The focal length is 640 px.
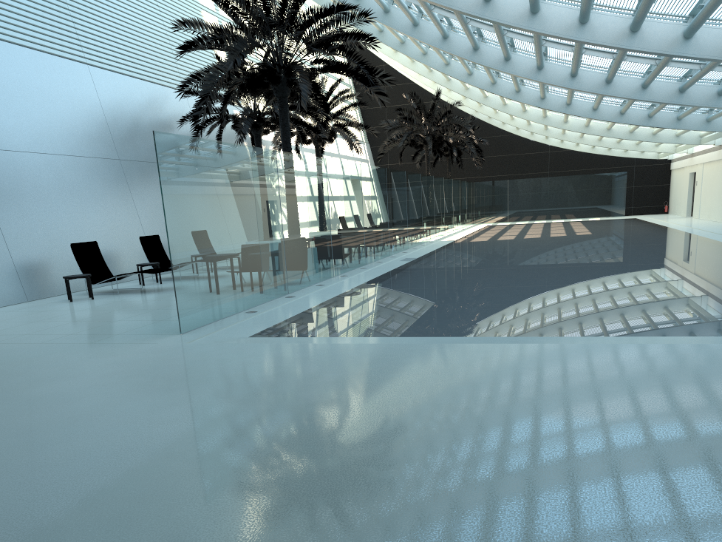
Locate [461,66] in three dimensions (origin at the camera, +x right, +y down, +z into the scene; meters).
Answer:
(3.77, -7.53, 25.98)

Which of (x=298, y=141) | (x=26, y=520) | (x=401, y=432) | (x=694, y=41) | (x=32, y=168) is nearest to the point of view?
(x=26, y=520)

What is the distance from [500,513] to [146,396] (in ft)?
12.4

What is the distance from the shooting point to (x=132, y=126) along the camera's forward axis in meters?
19.8

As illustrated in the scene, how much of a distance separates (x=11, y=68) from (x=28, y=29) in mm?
1541

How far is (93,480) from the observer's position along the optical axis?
389 cm

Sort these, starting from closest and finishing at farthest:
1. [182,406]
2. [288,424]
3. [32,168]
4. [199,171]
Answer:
1. [288,424]
2. [182,406]
3. [199,171]
4. [32,168]

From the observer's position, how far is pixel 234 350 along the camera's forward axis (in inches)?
301

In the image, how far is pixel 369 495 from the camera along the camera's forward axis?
3449 mm

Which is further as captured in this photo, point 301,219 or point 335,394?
point 301,219

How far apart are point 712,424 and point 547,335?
3.42m

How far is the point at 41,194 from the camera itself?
50.8 feet

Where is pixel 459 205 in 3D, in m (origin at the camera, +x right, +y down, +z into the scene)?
(5.39, -3.50, 36.60)

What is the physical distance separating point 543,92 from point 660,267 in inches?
457

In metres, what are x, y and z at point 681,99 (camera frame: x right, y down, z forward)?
(8.67, -4.53, 18.55)

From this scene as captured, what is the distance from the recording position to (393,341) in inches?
306

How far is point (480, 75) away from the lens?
25830 mm

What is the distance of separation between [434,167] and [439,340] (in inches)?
1481

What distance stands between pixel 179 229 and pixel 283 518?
21.2ft

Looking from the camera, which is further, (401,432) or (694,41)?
(694,41)

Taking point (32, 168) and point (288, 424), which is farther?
point (32, 168)

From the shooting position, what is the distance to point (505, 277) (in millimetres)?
13676

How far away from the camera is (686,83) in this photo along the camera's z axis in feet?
57.7
